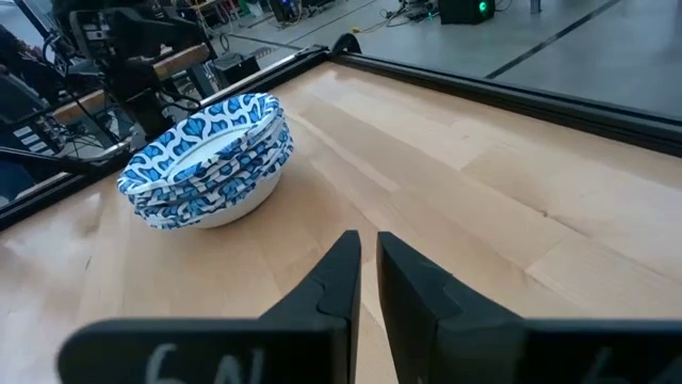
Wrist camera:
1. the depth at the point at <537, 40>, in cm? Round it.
222 cm
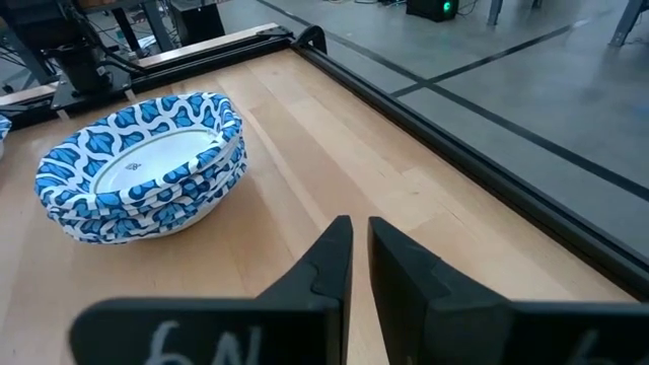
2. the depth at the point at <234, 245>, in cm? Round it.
30 cm
